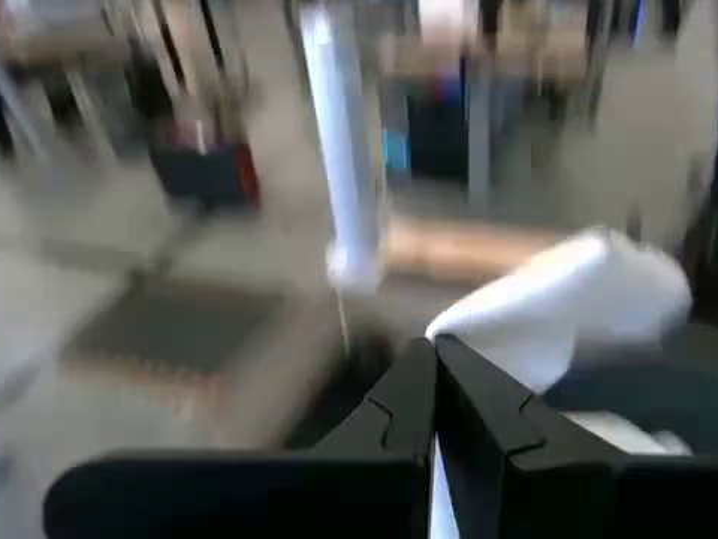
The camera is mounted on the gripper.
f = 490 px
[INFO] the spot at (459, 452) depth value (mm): 83
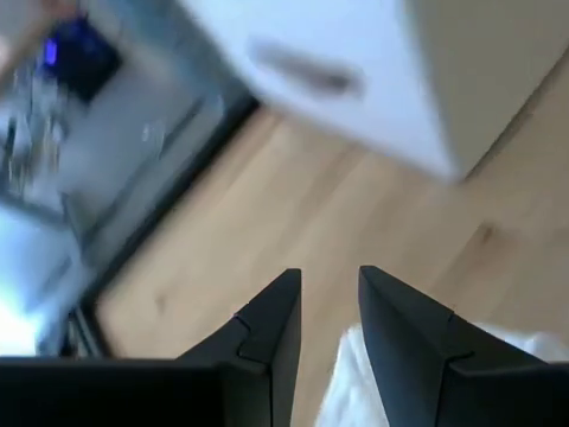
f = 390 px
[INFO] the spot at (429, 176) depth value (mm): 346
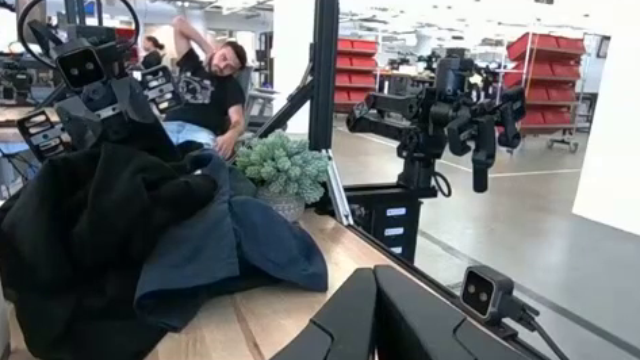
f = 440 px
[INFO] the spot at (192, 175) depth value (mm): 496
